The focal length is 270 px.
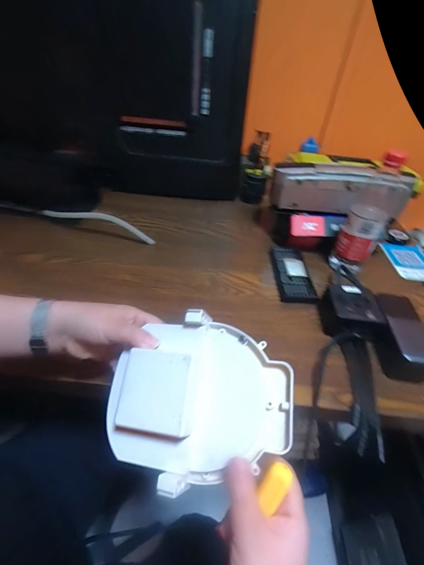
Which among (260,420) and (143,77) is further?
(143,77)

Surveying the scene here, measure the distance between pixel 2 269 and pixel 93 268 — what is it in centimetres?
19.0

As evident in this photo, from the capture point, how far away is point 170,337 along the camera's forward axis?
0.282 meters

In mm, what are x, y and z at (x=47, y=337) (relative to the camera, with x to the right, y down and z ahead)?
(-175, 59, 292)

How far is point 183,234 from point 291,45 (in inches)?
19.11

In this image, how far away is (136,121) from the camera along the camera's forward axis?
709 millimetres

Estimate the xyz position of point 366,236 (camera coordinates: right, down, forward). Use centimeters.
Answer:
(27.6, -8.3, 49.2)

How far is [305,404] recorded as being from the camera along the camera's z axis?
35.5 centimetres

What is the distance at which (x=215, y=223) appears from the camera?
2.297ft

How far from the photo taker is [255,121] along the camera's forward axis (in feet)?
2.355

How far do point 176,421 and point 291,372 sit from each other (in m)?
0.109

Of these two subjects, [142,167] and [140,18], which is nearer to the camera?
[140,18]

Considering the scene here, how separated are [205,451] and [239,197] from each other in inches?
27.43

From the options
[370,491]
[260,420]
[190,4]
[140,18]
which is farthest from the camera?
[370,491]

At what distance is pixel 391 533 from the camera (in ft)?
1.962

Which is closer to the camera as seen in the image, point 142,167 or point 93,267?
point 93,267

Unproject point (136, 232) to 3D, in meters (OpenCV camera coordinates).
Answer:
(-0.166, -0.109, 0.605)

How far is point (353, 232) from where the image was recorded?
0.493 metres

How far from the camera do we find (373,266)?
58.9cm

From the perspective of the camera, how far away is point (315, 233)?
1.865 ft

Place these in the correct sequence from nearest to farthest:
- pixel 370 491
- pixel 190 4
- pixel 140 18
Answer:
pixel 140 18 < pixel 190 4 < pixel 370 491

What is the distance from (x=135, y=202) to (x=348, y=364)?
64.3 cm

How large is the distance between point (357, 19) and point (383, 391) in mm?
765
